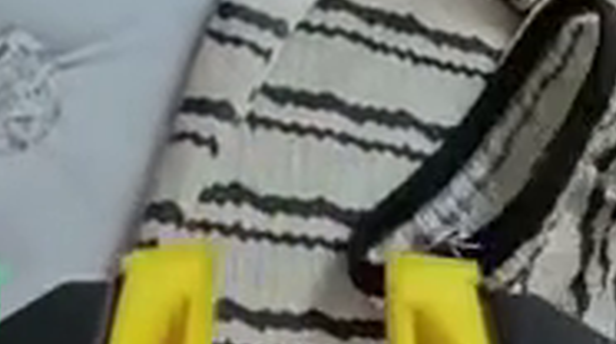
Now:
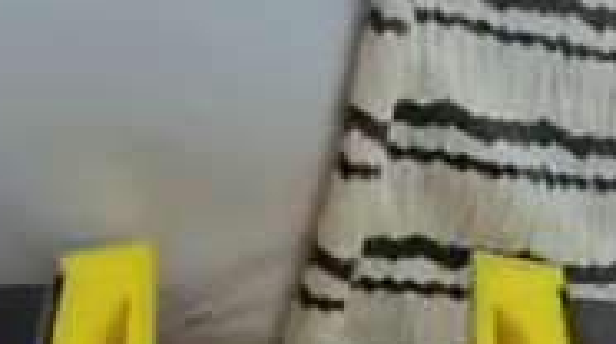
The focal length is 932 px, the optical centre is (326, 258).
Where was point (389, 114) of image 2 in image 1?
out of view
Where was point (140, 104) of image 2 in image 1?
out of view
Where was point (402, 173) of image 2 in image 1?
out of view
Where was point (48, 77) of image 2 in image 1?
out of view
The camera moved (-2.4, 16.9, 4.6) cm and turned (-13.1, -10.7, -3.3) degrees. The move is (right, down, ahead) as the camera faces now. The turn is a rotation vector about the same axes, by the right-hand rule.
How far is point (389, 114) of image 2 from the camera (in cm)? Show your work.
Same point in image 1: out of view, so can't triangulate
Estimated depth ≈ 19.5 cm
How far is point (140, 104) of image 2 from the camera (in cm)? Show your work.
Same point in image 1: out of view, so can't triangulate
Estimated depth ≈ 18.2 cm
